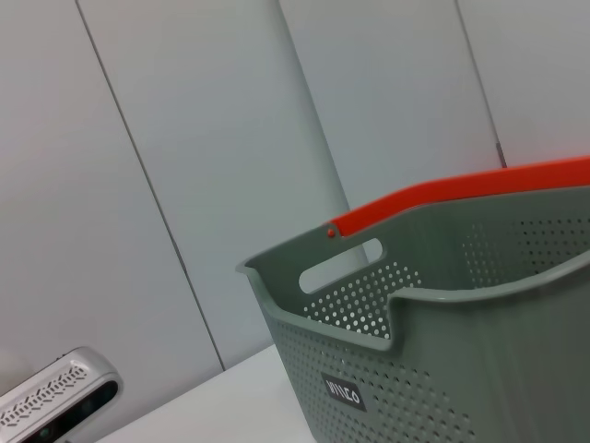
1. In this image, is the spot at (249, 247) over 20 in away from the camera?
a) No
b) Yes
b)
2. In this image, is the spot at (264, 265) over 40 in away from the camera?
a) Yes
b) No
b)
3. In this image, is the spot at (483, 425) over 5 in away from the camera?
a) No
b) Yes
b)
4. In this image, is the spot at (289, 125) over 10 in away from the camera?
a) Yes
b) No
a)
